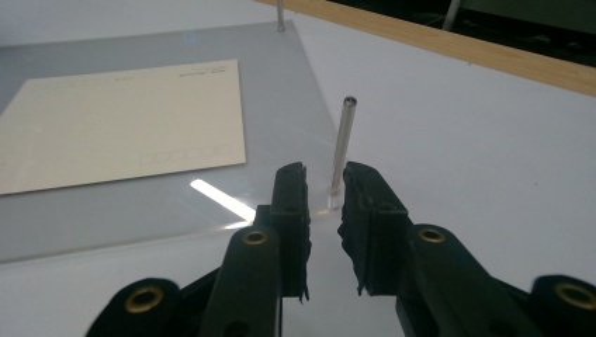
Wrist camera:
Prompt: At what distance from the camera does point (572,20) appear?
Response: 121.8 centimeters.

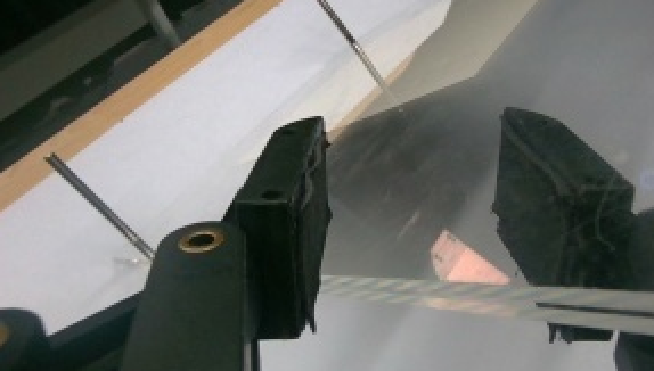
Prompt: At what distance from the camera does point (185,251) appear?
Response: 7.8 centimeters.

